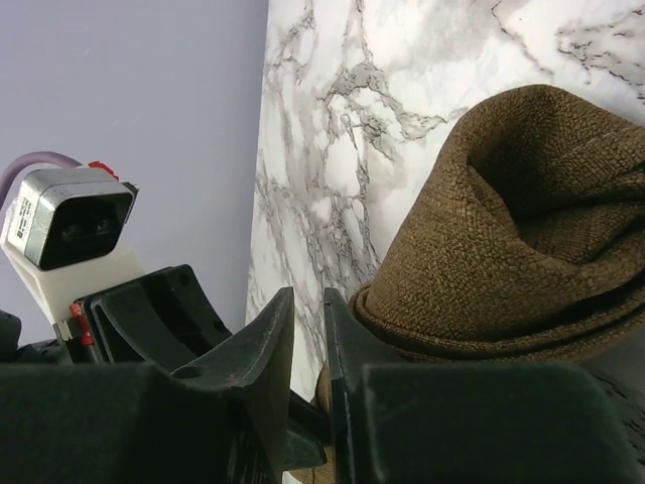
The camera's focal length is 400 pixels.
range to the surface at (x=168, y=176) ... 53.0 cm
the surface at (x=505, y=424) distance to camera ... 3.1 cm
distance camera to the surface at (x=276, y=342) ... 9.2 cm
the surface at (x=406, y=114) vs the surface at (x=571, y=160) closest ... the surface at (x=571, y=160)
